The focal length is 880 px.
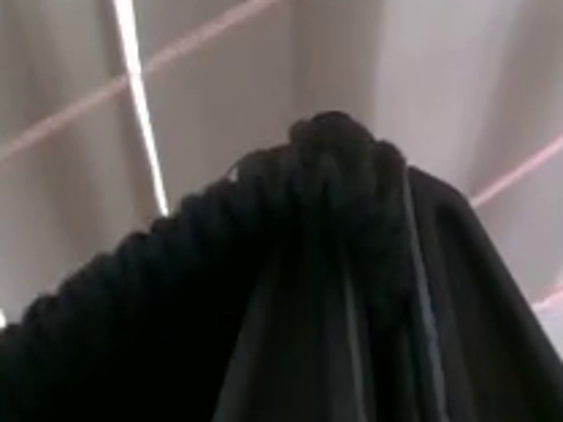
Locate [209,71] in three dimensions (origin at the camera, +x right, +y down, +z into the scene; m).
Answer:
(-0.059, -0.116, 0.740)

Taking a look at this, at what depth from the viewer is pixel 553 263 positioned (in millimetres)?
828

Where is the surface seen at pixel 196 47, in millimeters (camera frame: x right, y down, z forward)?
(-68, -132, 715)

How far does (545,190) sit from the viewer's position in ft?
2.533

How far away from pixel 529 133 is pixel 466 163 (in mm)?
79

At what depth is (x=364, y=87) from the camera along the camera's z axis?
2.297ft

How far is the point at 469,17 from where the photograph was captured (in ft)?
2.111

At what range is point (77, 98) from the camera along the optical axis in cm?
82.3

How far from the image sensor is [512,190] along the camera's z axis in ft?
2.661

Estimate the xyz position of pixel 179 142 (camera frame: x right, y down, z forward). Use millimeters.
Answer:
(-92, -63, 817)

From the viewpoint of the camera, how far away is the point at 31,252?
1.122 meters

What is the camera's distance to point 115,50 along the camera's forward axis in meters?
0.734

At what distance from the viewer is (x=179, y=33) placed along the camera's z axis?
696mm
